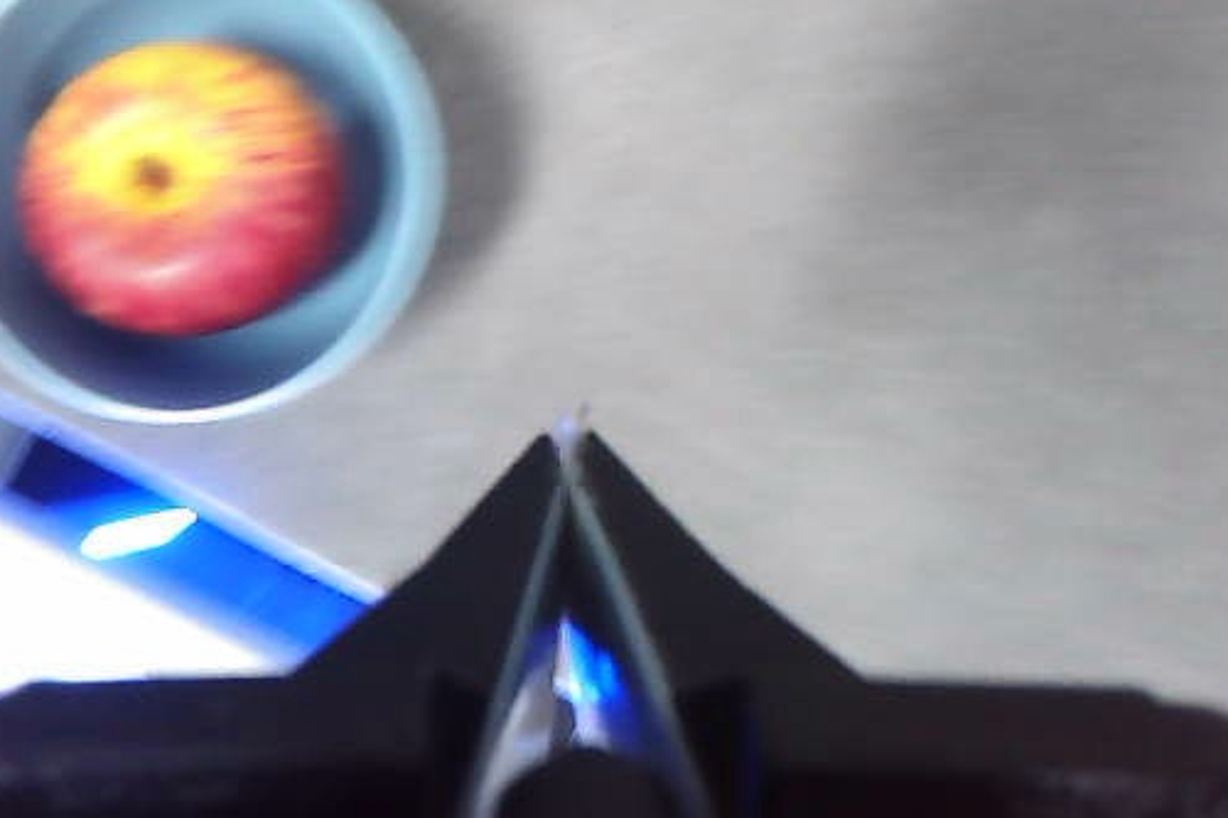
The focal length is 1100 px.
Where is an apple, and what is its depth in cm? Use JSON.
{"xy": [178, 175], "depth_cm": 26.1}
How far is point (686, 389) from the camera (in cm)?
32.2
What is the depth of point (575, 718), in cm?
11.8
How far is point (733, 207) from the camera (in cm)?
32.6
